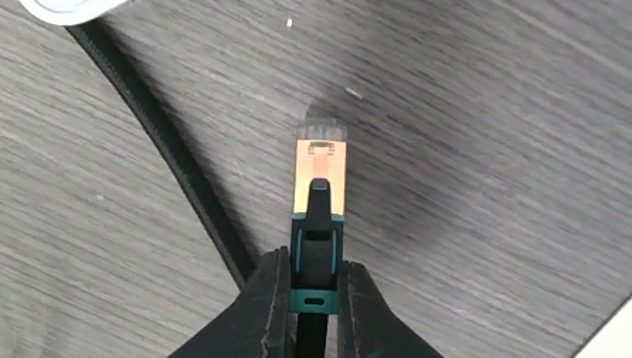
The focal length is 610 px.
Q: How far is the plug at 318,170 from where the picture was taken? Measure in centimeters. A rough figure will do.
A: 14 cm.
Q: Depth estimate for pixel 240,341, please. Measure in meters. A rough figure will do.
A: 0.09 m.
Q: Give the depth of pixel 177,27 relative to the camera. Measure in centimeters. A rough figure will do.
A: 15 cm.
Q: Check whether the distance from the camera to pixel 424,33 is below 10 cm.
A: No.
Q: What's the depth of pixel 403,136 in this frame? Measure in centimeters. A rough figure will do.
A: 15 cm.
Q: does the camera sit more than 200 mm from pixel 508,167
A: No.
